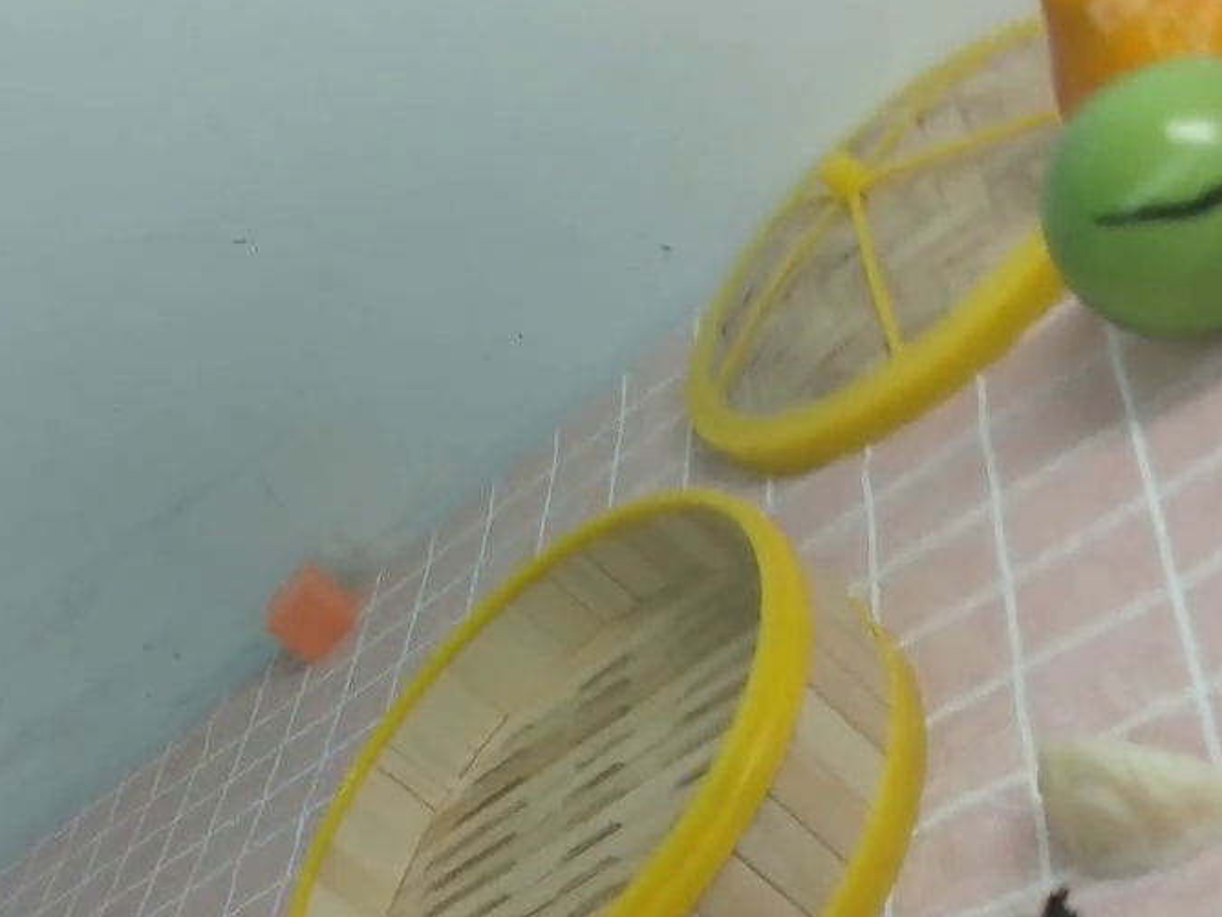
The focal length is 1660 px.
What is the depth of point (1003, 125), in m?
0.613
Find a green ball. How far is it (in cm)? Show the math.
Pixel: (1184, 185)
Opposite edges: (1184, 57), (1184, 337)
Size in pixels = 337 - 57 = 280 px
Physical size ≈ 7.6 cm
Distance from the camera = focal length · physical size / size in pixels = 1660 · 7.6 / 280 = 45.1 cm
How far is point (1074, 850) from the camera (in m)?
0.408
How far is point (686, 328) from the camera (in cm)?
80.3
